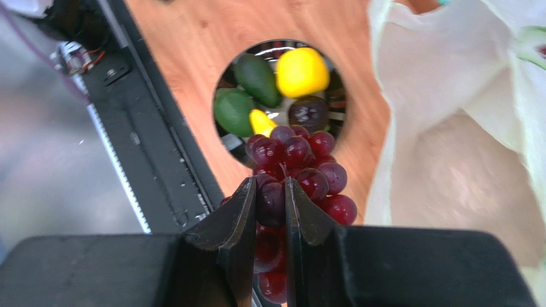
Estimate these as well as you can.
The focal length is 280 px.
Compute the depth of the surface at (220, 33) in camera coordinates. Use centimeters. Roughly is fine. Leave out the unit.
50
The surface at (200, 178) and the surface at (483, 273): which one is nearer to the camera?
surface at (483, 273)
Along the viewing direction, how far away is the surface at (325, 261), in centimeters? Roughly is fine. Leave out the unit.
4
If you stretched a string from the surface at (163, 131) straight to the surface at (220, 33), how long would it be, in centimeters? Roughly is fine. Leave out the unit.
21
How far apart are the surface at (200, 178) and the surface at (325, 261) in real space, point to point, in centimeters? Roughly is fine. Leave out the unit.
49
